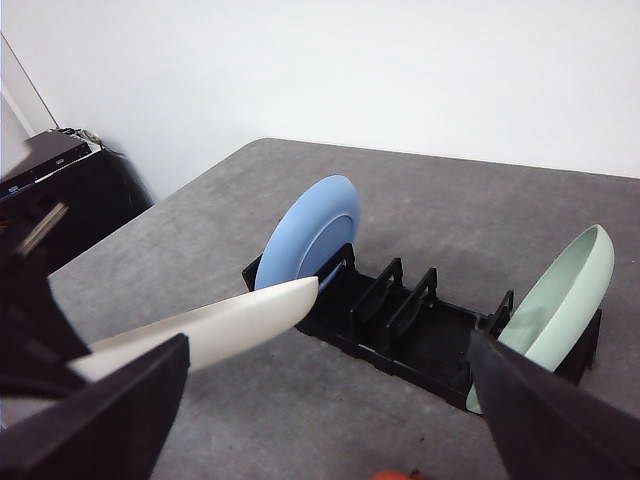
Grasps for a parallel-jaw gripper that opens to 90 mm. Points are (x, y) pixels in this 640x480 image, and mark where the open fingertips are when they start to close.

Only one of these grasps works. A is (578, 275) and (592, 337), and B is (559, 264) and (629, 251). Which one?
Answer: B

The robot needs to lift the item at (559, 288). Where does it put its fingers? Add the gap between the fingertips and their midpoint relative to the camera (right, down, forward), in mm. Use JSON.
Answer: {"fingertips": [[560, 234], [633, 271]], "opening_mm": 67, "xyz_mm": [224, 11, 383]}

